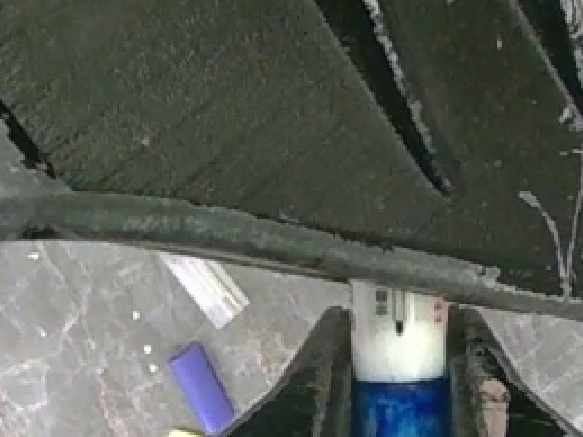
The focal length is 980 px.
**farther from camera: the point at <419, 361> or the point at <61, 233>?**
point at <419, 361>

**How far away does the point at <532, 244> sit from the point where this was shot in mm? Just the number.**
107

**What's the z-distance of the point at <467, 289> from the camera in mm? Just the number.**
103

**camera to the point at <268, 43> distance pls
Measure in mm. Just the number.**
92

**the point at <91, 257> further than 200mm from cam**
Yep.

